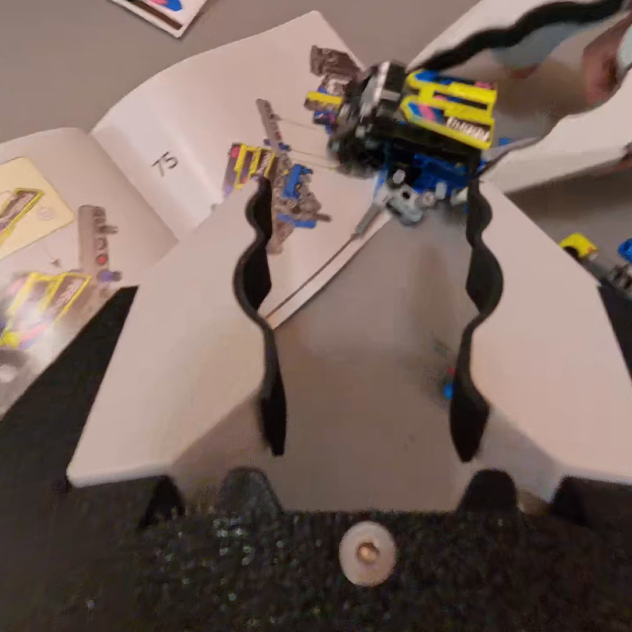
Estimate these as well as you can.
Query: please estimate depth for the spot at column 282, row 30
I need it in centimetres.
Result: 20.6
Query: Any idea how far the spot at column 603, row 142 is from the spot at column 282, row 30, in centimetres?
Result: 15.3
Query: The spot at column 226, row 347 is how far from the camera, in centimetres?
Result: 8.4
Query: In three-dimensional space, how far apart are the spot at column 432, row 6 and the spot at column 211, row 64, in centimetres?
Result: 15.2
Query: Guess how far the spot at column 211, row 64 is from the lens. I need it in centimetres.
Result: 18.2
Query: Looking at this photo, would you say the spot at column 432, row 6 is nearer to the camera than the spot at column 117, row 447?
Result: No.
Query: I'd like to know the distance between the spot at column 226, row 347 and the spot at column 117, row 447. I need it in centimetres.
Result: 2.1
